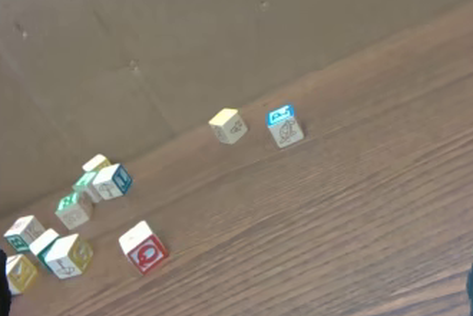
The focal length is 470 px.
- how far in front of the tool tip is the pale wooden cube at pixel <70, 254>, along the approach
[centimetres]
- About 28.7 centimetres along the axis.
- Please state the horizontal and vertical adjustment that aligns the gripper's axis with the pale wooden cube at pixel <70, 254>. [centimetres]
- It's 18.3 centimetres to the left and 26.8 centimetres down.
